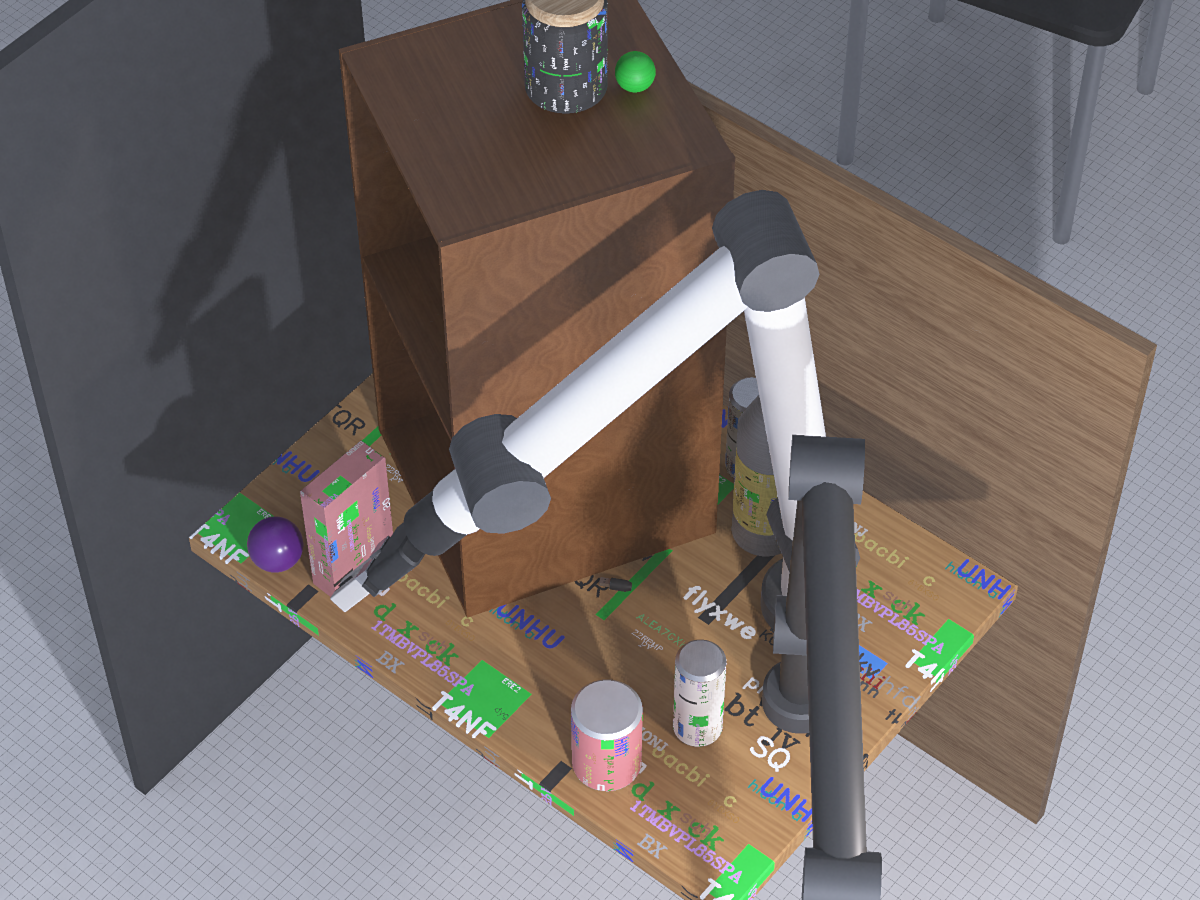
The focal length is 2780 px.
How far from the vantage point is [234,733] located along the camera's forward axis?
387.9 centimetres

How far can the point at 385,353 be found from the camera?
3.13 m

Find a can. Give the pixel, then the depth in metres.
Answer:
(606, 735), 2.851 metres

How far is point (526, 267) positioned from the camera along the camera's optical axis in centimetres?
266.6

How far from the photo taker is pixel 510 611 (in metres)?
3.08

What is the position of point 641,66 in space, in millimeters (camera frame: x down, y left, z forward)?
(-372, -40, 2692)

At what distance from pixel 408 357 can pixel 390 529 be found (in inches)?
7.96

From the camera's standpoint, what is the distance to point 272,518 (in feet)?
10.13

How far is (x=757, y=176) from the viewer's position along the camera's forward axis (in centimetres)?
325.9

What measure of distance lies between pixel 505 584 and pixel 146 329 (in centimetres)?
54.2

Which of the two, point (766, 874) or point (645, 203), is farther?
point (766, 874)

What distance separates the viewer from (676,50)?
4.72 m

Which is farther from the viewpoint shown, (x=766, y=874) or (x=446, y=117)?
(x=766, y=874)

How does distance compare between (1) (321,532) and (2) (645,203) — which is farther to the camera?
(1) (321,532)

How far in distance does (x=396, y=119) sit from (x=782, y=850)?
856 millimetres

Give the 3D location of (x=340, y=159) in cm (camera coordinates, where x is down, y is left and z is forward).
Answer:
(-35.4, 31.6, 338.2)

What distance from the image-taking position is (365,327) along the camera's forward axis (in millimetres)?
3643
